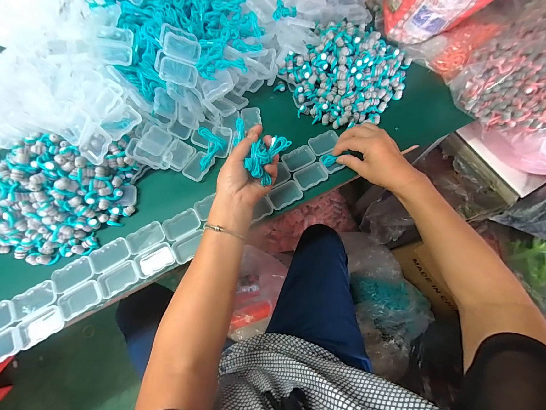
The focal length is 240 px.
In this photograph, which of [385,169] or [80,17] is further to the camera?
[80,17]

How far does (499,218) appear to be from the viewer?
0.544 metres

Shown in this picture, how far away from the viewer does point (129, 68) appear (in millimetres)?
389

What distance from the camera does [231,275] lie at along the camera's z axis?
0.296 m

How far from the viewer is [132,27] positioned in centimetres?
40.0

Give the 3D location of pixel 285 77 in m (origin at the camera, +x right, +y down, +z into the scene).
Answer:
(0.025, -0.251, 0.468)

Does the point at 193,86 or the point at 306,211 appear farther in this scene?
the point at 306,211

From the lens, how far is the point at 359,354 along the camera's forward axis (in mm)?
450

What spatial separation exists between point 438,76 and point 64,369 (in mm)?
1619

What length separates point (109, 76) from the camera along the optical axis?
0.355 metres

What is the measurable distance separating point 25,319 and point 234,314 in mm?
372

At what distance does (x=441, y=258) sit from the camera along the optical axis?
328 mm

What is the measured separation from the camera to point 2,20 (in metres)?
0.453

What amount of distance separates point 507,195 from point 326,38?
1.670 ft

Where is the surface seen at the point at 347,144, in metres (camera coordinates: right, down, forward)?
(0.119, -0.097, 0.380)

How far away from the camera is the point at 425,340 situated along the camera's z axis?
0.823m

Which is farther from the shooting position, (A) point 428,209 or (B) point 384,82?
(B) point 384,82

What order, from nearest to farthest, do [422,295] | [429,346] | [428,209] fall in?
1. [428,209]
2. [429,346]
3. [422,295]

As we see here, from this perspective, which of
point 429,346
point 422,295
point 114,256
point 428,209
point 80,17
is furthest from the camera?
point 422,295

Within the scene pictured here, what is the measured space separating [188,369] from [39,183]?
319mm

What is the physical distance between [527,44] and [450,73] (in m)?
0.117

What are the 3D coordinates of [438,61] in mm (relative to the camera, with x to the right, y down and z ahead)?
(355, -308, 510)

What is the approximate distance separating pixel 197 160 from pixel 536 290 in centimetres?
85.6
